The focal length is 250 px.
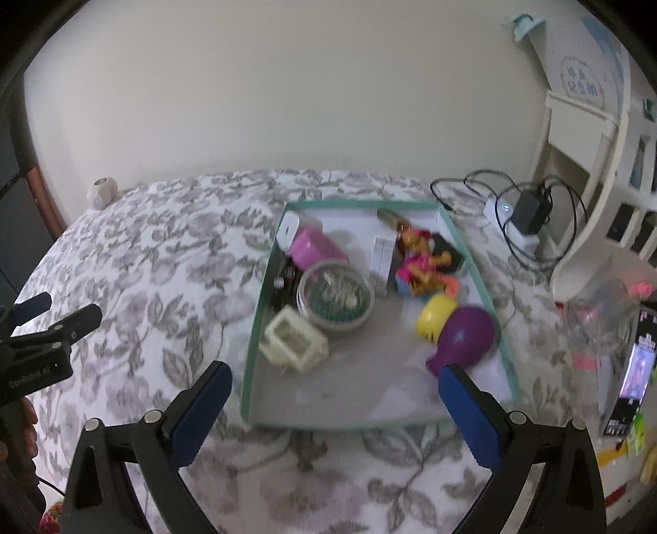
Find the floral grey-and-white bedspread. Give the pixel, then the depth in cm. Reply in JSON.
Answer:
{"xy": [164, 254], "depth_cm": 33.3}

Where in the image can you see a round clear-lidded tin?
[336,301]

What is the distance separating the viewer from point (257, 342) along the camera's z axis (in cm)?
21.5

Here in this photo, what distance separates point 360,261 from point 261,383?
178 millimetres

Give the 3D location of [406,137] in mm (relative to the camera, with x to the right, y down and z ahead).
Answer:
(152, -313, 438)

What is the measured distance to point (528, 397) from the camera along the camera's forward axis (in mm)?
179

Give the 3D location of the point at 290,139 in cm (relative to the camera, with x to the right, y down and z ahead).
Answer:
(-9.4, -33.0, 47.8)

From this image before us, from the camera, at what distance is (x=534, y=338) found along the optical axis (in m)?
0.221

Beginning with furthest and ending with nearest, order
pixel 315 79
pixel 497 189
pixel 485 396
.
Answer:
1. pixel 497 189
2. pixel 315 79
3. pixel 485 396

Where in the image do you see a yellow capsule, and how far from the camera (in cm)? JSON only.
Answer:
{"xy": [436, 317], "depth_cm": 19.9}

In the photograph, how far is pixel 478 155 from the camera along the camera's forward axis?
0.422m

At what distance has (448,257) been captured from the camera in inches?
9.31

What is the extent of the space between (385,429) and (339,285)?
0.132 meters

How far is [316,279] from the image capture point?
0.229m

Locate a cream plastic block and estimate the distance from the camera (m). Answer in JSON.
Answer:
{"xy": [294, 340], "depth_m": 0.209}

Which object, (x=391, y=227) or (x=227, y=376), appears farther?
(x=391, y=227)

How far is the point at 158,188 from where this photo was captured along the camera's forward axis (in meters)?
0.519

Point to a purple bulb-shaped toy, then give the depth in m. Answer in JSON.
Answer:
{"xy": [466, 337], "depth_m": 0.172}

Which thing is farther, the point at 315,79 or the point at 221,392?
the point at 315,79

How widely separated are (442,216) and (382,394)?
0.871ft

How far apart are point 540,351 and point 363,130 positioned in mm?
494

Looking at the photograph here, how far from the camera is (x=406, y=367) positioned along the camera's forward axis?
0.697 feet

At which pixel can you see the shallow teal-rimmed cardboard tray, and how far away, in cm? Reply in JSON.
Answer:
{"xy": [263, 316], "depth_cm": 23.5}
